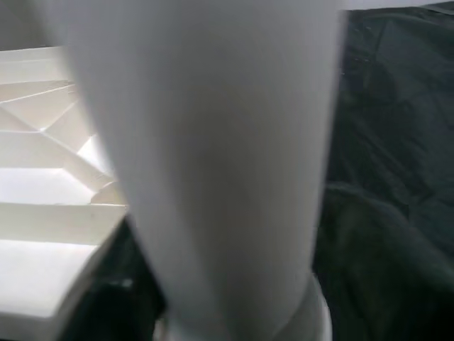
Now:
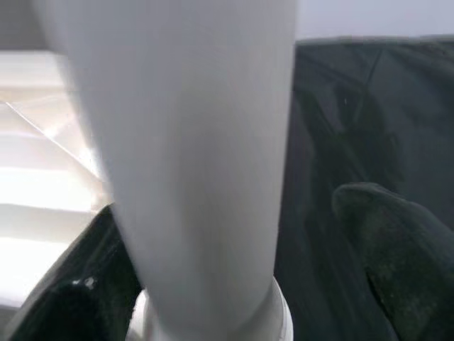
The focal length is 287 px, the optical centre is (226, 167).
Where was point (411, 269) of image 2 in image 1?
on the gripper
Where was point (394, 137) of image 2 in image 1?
[408, 104]
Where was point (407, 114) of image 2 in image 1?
[420, 80]
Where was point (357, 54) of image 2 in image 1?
[361, 25]
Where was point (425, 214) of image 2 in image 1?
out of view
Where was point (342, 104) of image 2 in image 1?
[349, 75]
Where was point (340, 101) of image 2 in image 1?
[347, 72]
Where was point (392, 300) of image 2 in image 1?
on the gripper
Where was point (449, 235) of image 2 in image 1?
on the gripper
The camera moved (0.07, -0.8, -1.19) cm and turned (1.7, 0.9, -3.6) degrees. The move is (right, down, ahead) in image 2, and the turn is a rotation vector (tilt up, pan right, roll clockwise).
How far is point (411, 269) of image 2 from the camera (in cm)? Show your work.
In image 1: it moves with the camera, so can't triangulate
Estimated depth ≈ 6.3 cm
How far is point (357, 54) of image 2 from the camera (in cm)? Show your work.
In image 1: (361, 25)
Lens distortion: small
Without the rotation = (361, 25) rotated by (-1.7, -0.9, 3.6) degrees = (362, 45)
Parallax in y = 45 - 54 = -9 px, too small to triangulate
Estimated depth ≈ 38.6 cm
